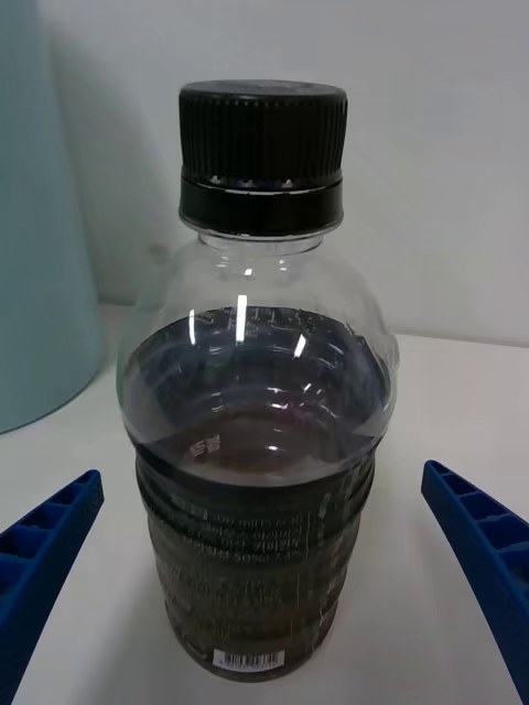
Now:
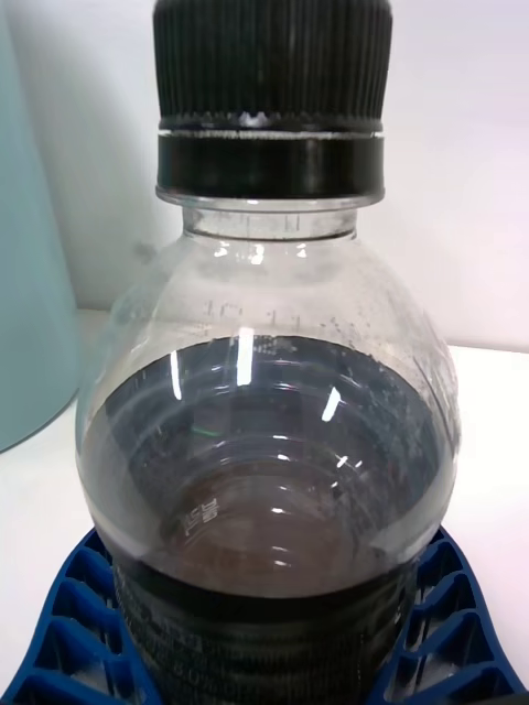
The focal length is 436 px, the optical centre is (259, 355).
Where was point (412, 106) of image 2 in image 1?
[392, 124]
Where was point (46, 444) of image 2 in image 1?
[73, 414]
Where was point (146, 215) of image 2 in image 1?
[160, 218]
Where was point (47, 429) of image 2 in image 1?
[73, 402]
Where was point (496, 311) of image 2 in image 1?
[473, 305]
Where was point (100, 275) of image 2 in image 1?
[119, 272]
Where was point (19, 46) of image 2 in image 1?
[56, 75]
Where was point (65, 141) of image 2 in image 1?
[92, 154]
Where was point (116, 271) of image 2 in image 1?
[132, 268]
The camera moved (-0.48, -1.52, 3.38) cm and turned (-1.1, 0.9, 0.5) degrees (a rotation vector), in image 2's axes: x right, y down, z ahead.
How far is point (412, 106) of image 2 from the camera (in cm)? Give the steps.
Match in image 1: (392, 124)
Lens distortion: small
Without the rotation = (392, 124) rotated by (1.1, -0.9, -0.5) degrees = (384, 113)
Parallax in x = 384 - 412 = -28 px
Pixels from centre = 384 - 259 = 125 px
Depth = (focal length * move right - pixels from centre * move ahead) / parallax = (436 * (-0.48) - 125 * 3.38) / (-28) = (-209.28 - 422.5) / (-28) = -631.78 / (-28) = 22.6 cm
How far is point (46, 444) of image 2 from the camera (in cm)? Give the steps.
Match in image 1: (73, 414)
Lens distortion: small
Without the rotation = (73, 414) rotated by (1.1, -0.9, -0.5) degrees = (66, 408)
Parallax in y = 408 - 444 = -36 px
Pixels from centre = 408 - 355 = 53 px
Depth = (focal length * move down - pixels from centre * move ahead) / parallax = (436 * (-1.52) - 53 * 3.38) / (-36) = (-662.72 - 179.14) / (-36) = -841.86 / (-36) = 23.4 cm
